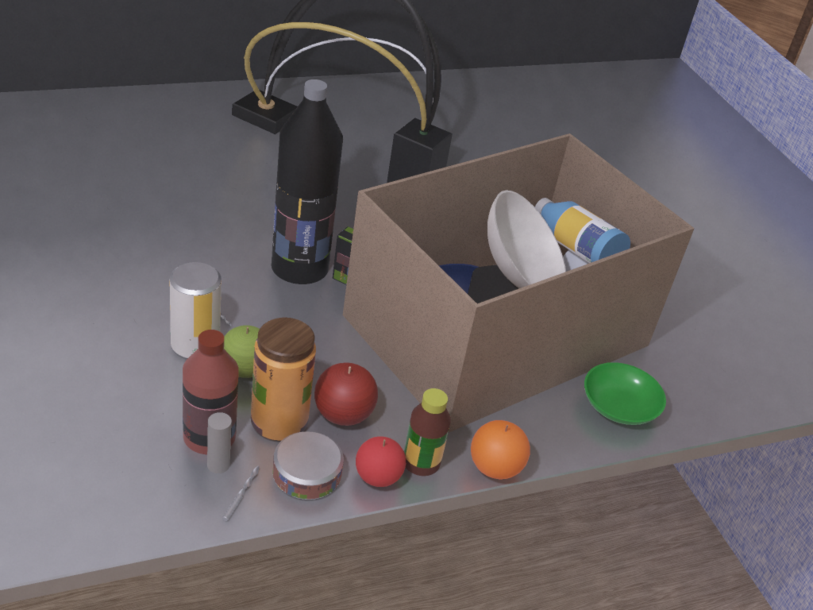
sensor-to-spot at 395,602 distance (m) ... 2.15
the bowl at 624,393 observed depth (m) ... 1.46
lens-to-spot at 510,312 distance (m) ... 1.27
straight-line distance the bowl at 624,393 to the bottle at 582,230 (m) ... 0.24
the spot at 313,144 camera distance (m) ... 1.40
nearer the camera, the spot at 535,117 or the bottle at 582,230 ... bottle at 582,230
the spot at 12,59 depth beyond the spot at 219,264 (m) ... 0.25
